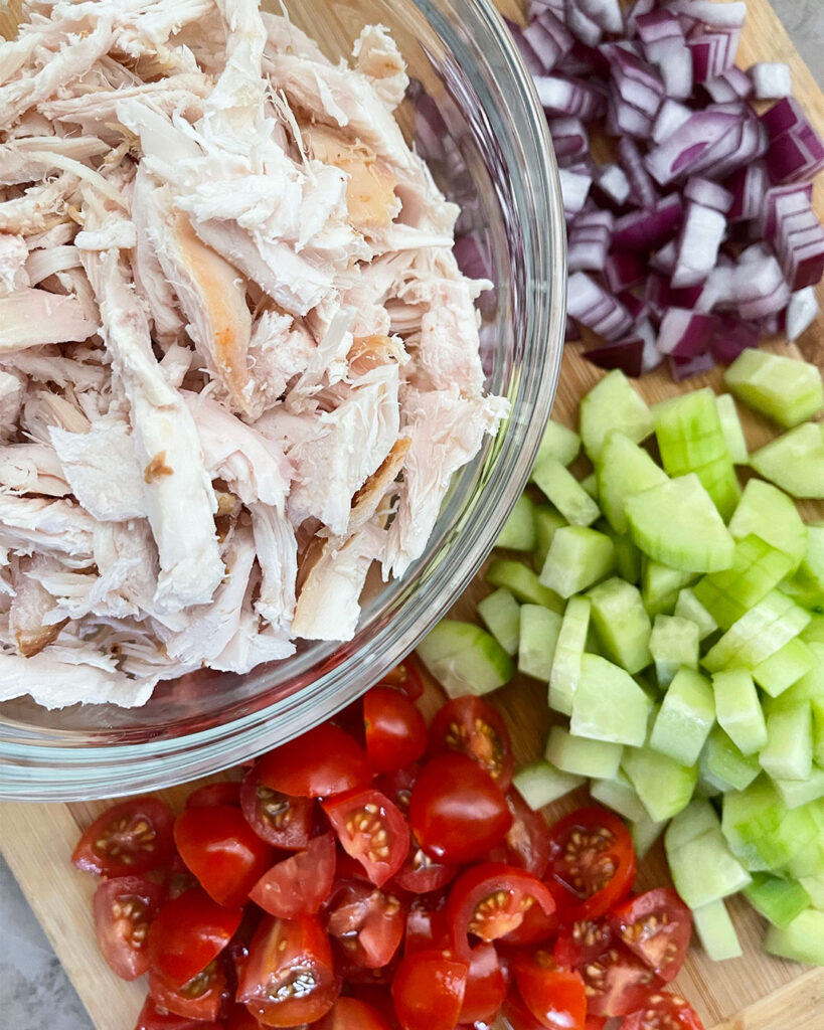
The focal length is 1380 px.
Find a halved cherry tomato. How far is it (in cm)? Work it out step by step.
Position in the image: (316, 764)
Edge pixels: (258, 771), (365, 758)
Apparent size = √((365 - 258)² + (771 - 758)²) = 108 px
Actual size ≈ 2.3 cm
Depth = focal length · actual size / apparent size = 1380 · 2.3 / 108 = 29.4 cm
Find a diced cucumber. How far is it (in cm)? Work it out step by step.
Position in the image: (568, 655)
Edge pixels: (558, 711), (580, 597)
Apparent size = √((580 - 558)² + (711 - 597)²) = 116 px
Actual size ≈ 2.5 cm
Depth = focal length · actual size / apparent size = 1380 · 2.5 / 116 = 29.7 cm
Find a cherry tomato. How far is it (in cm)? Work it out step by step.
Position in the image: (593, 860)
Edge pixels: (588, 809), (598, 914)
Apparent size = √((598 - 588)² + (914 - 809)²) = 105 px
Actual size ≈ 2.4 cm
Depth = focal length · actual size / apparent size = 1380 · 2.4 / 105 = 31.5 cm
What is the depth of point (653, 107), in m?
0.313
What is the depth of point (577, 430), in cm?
32.1
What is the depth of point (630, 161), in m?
0.318
